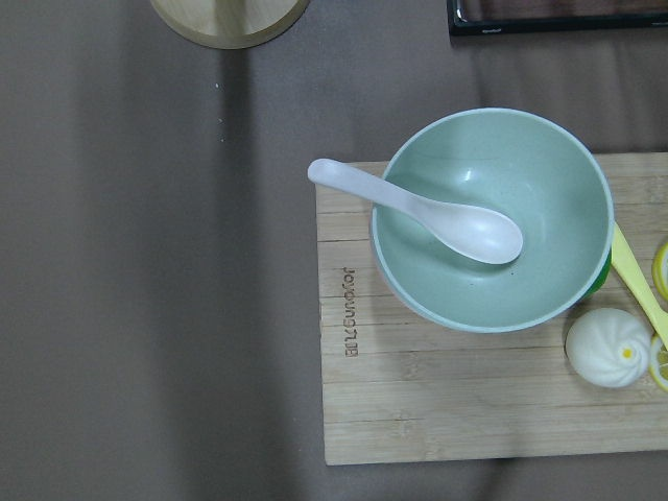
| depth reading for pixel column 160, row 354 | 39 centimetres |
| sensor-to-wooden board at pixel column 437, row 406 distance | 38 centimetres |
| Euclidean pixel column 551, row 239–the wooden board at pixel column 437, row 406 | 16 centimetres |
| pixel column 332, row 426 distance to camera | 38 centimetres |
| point-to-point distance pixel column 351, row 33–pixel column 511, row 27 | 13 centimetres |
| sensor-to-pixel column 193, row 466 distance | 38 centimetres |
| pixel column 193, row 466 distance from pixel column 160, row 354 | 9 centimetres |
| pixel column 551, row 239 depth estimate | 31 centimetres |
